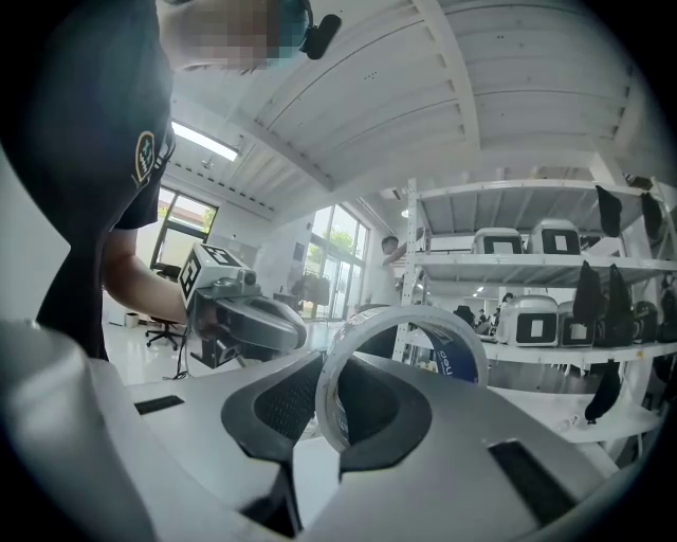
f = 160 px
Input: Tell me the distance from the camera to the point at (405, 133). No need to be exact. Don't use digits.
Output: one hundred thirty-eight centimetres
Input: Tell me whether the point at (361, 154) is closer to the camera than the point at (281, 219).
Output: yes
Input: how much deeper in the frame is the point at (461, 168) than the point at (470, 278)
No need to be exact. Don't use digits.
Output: twenty-three centimetres
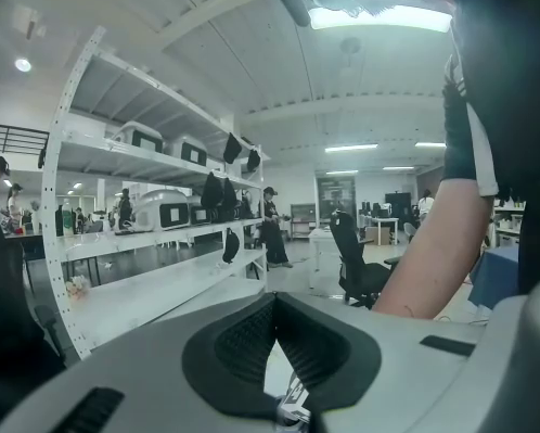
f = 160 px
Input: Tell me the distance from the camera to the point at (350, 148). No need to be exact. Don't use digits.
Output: three hundred sixty-seven centimetres
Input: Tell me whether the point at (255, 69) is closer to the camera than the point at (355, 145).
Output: yes
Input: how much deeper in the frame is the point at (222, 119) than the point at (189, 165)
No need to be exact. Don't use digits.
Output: one hundred fifty-nine centimetres
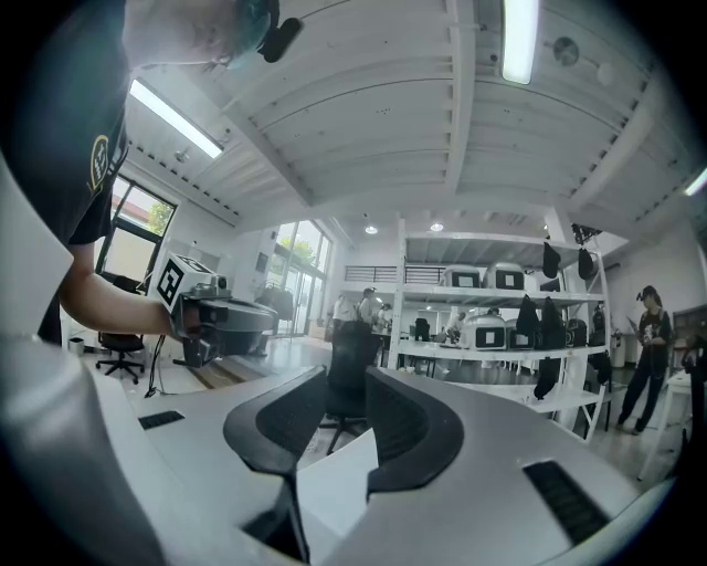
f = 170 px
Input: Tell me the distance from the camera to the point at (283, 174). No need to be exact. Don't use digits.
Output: one hundred eighty-three centimetres
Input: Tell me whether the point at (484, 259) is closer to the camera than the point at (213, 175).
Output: yes
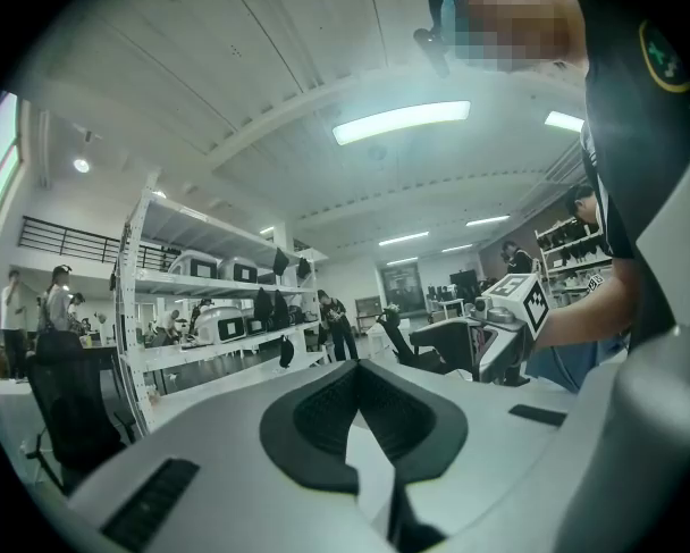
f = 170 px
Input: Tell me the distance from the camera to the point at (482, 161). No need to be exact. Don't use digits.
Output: two hundred fourteen centimetres
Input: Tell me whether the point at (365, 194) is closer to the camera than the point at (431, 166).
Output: no
